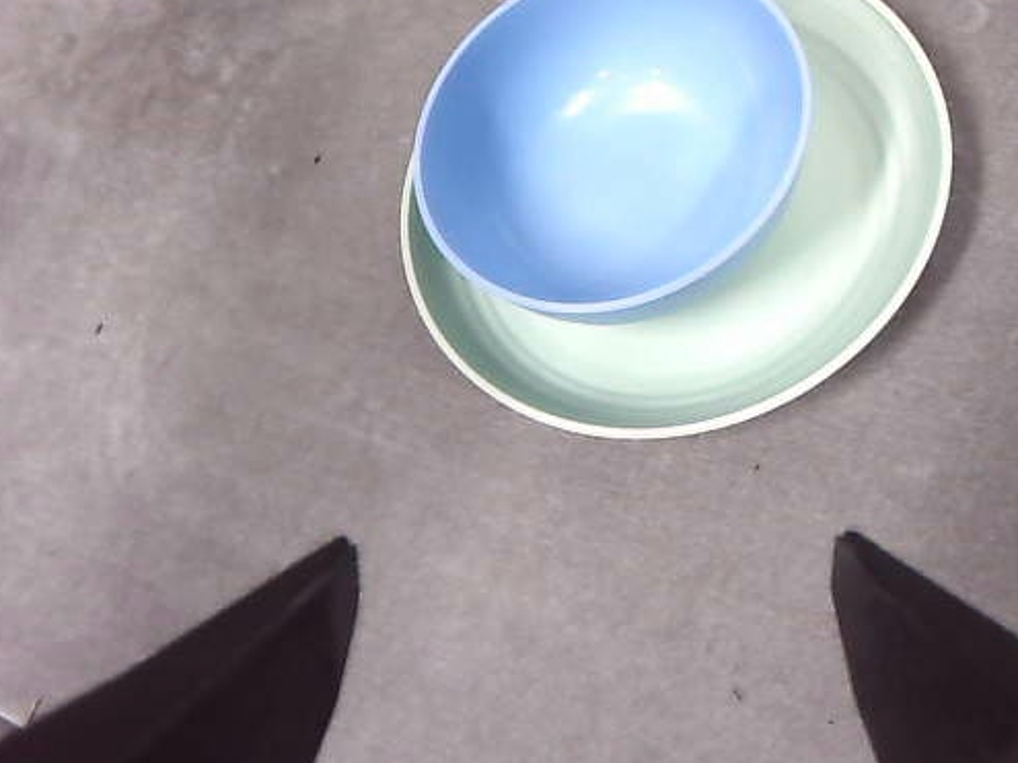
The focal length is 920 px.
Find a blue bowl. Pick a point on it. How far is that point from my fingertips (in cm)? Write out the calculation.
Where the fingertips would meet: at (601, 565), depth ≈ 12.3 cm
Blue bowl: at (611, 130), depth ≈ 37.3 cm
Forward = object depth - fingertip depth = 37.3 - 12.3 = 25.0 cm
Right of the fingertips ≈ 0.6 cm
Down from the fingertips ≈ -11.5 cm
Straight-line distance = sqrt(forward^2 + right^2 + down^2) = sqrt(25.0^2 + 0.6^2 + (-11.5)^2) = 27.5 cm
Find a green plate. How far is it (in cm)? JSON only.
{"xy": [712, 365], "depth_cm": 32.2}
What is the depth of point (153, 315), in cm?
40.5
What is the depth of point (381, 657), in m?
0.322
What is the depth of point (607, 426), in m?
0.311
